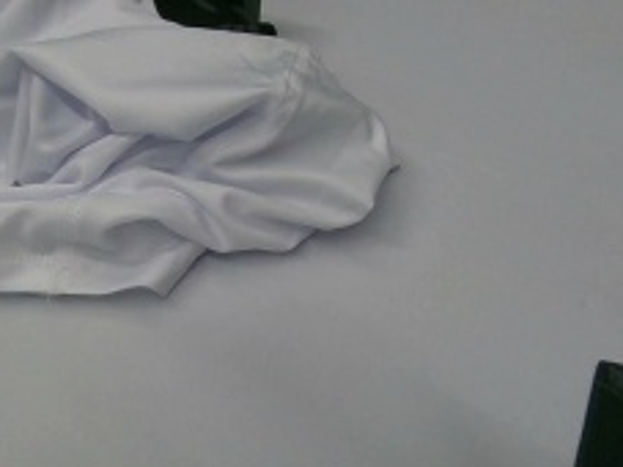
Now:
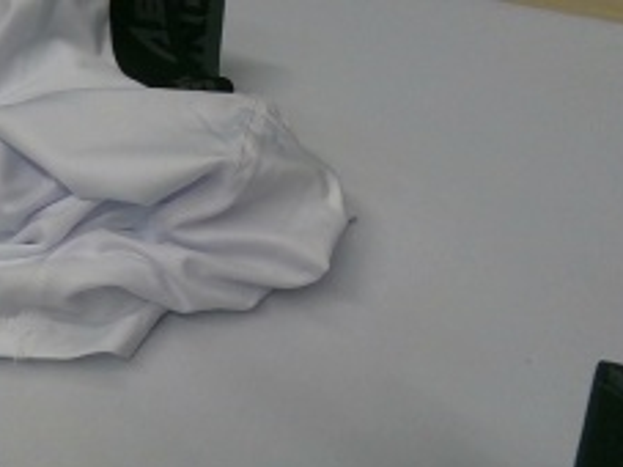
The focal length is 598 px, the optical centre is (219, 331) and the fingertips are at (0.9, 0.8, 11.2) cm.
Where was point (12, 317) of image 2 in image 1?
[46, 253]
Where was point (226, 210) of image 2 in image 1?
[268, 146]
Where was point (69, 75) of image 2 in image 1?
[110, 17]
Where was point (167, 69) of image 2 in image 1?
[207, 18]
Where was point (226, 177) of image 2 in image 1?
[269, 110]
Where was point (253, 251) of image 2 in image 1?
[295, 189]
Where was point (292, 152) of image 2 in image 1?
[336, 93]
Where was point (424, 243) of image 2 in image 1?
[469, 190]
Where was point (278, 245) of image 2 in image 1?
[321, 183]
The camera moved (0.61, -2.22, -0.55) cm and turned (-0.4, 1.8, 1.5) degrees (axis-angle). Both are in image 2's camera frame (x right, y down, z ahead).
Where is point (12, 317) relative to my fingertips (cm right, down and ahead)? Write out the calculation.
Same point in image 1: (46, 253)
Lens distortion: small
Corrected for the turn = (46, 253) rotated by (0.4, -1.8, -1.5) degrees = (23, 253)
Disparity in y = 253 - 317 = -64 px
Pixels from centre = 253 - 331 = -78 px
Depth = (focal length · move down - pixels from centre · move ahead) / disparity = (598 · (-2.22) - (-78) · (-0.55)) / (-64) = (-1327.56 - 42.9) / (-64) = -1370.46 / (-64) = 21.4 cm
Right of the camera = (x - centre x) · depth / focal length = (12 - 219) · 21.4 / 598 = -7.4 cm
Down from the camera = (y - centre y) · depth / focal length = (317 - 331) · 21.4 / 598 = -0.5 cm
From the fingertips = (right, down, depth) - fingertips = (-7.4, -0.5, 21.4) - (0.9, 0.8, 11.2) = (-8.3, -1.3, 10.2) cm
Between the fingers? no
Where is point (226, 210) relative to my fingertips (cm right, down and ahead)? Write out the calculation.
Same point in image 1: (268, 146)
Lens distortion: small
Corrected for the turn = (268, 146) rotated by (0.4, -1.8, -1.5) degrees = (244, 141)
Disparity in y = 141 - 210 = -69 px
Pixels from centre = 141 - 331 = -190 px
Depth = (focal length · move down - pixels from centre · move ahead) / disparity = (598 · (-2.22) - (-190) · (-0.55)) / (-69) = (-1327.56 - 104.5) / (-69) = -1432.06 / (-69) = 20.8 cm
Right of the camera = (x - centre x) · depth / focal length = (226 - 219) · 20.8 / 598 = 0.2 cm
Down from the camera = (y - centre y) · depth / focal length = (210 - 331) · 20.8 / 598 = -4.2 cm
From the fingertips = (right, down, depth) - fingertips = (0.2, -4.2, 20.8) - (0.9, 0.8, 11.2) = (-0.7, -5.0, 9.6) cm
Between the fingers? no
